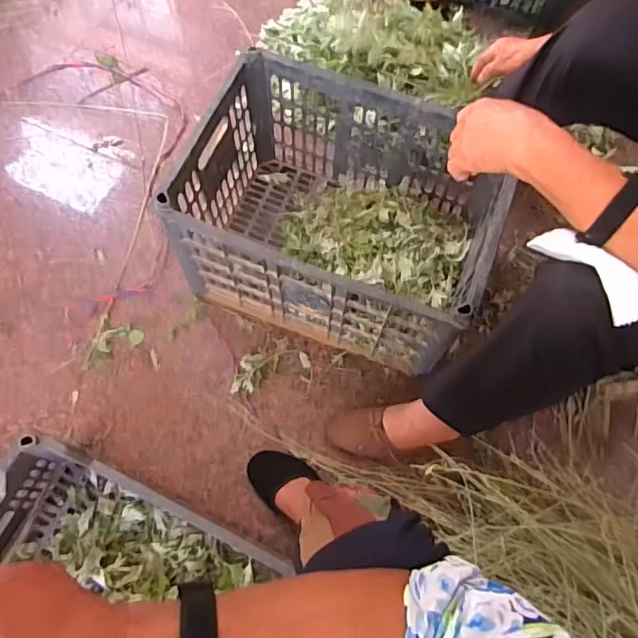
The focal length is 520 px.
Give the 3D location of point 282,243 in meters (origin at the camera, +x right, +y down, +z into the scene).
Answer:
(-0.074, -0.152, 1.041)

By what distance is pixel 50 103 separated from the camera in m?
1.232

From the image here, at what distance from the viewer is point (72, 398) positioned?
3.085 feet

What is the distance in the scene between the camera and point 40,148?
3.828 feet

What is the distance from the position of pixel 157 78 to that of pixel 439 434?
3.419 ft

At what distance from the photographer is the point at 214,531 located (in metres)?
0.776

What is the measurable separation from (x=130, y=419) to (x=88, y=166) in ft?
1.922

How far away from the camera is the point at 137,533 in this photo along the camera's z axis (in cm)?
79.9

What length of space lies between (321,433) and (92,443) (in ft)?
1.312

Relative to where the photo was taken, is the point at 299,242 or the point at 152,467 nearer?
the point at 152,467

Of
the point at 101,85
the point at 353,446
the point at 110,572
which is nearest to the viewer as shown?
the point at 110,572

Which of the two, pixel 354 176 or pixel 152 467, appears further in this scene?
pixel 354 176

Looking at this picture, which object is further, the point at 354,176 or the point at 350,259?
the point at 354,176

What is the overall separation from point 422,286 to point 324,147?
13.90 inches

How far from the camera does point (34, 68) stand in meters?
1.269

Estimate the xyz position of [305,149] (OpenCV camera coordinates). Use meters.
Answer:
(-0.028, -0.347, 1.060)

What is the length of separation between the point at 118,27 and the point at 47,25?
6.95 inches

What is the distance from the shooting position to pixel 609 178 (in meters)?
0.488

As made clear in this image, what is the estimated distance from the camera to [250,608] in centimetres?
31.0

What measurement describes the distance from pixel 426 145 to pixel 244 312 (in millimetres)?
456

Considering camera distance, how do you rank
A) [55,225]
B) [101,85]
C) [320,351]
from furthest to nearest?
[101,85], [55,225], [320,351]

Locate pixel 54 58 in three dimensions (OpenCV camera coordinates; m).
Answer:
(-0.652, -0.643, 1.281)

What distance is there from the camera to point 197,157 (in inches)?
32.18
